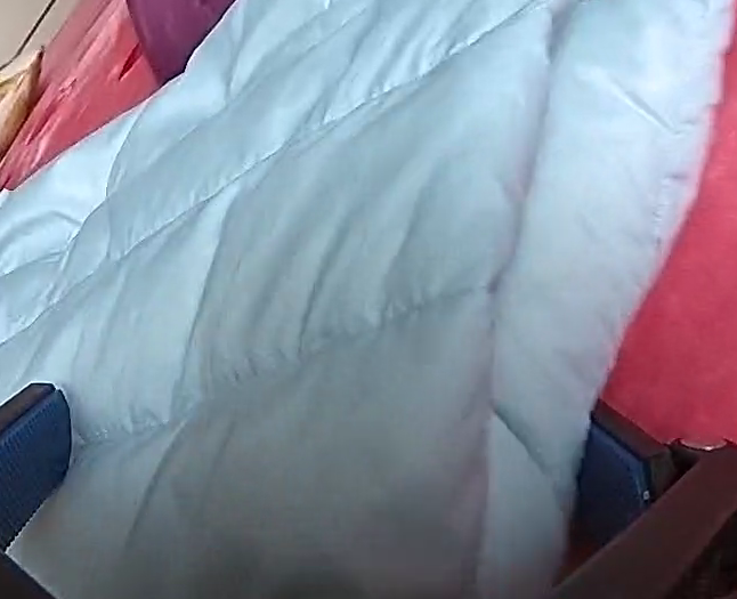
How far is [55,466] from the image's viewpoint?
126 mm

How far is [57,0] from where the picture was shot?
2.32m

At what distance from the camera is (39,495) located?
0.12 metres

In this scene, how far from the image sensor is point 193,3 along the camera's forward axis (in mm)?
331
